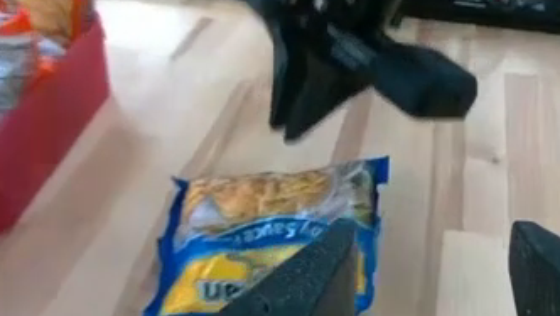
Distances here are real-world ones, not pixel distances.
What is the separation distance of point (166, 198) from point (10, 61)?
12.5cm

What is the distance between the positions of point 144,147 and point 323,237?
36.1 cm

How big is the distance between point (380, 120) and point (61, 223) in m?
0.240

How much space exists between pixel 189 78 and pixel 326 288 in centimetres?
44.4

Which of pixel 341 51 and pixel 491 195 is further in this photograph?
pixel 491 195

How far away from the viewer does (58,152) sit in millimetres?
432

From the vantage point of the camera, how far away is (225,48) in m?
0.538

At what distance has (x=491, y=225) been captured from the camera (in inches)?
13.86

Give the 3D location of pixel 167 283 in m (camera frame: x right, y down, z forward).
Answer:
(-0.062, 0.071, 0.332)

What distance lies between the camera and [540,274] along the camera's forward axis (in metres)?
0.082

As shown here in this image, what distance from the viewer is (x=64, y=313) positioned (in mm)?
340

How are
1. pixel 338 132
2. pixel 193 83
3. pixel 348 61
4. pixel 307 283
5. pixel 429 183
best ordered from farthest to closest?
1. pixel 193 83
2. pixel 338 132
3. pixel 429 183
4. pixel 348 61
5. pixel 307 283

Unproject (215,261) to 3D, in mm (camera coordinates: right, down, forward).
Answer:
(-33, 55, 304)

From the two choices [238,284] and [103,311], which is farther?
[103,311]

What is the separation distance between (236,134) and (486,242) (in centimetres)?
20.9

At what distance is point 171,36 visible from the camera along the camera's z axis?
55.9 centimetres

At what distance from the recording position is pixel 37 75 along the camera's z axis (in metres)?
0.388

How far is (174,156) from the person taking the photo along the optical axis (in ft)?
1.415

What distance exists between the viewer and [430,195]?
14.89 inches

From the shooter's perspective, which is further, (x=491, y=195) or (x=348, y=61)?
(x=491, y=195)

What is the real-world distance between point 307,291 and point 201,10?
1.808ft

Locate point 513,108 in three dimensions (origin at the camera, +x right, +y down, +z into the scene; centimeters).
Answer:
(20.0, -4.2, 44.1)

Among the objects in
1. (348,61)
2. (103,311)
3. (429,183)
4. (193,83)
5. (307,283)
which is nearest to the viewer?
(307,283)
